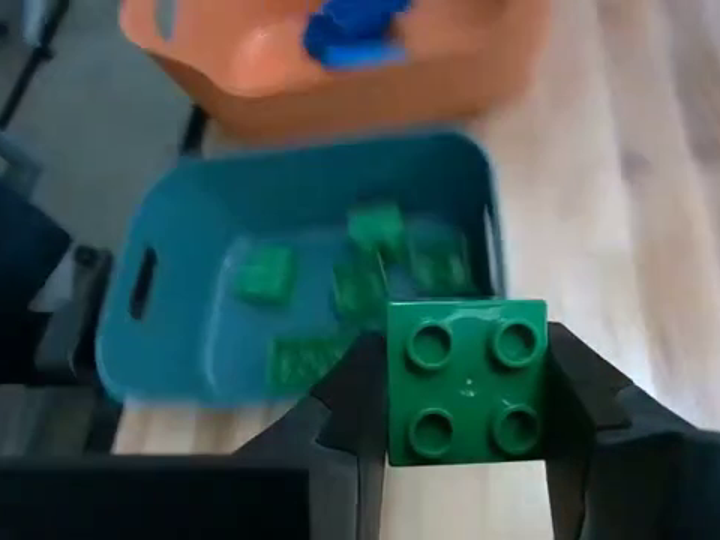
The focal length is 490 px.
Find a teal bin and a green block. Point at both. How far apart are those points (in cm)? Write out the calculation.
Teal bin: at (186, 338), depth ~ 29.8 cm
Green block: at (465, 345), depth ~ 8.8 cm
Offset in the image plane ~ 14.0 cm
Depth offset = 29.8 - 8.8 = 21.0 cm
Straight-line distance = sqrt(offset in the image plane**2 + depth offset**2) = sqrt(14.0**2 + 21.0**2) = 25.2 cm
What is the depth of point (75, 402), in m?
1.133
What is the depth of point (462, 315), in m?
0.089
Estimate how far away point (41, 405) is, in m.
1.146
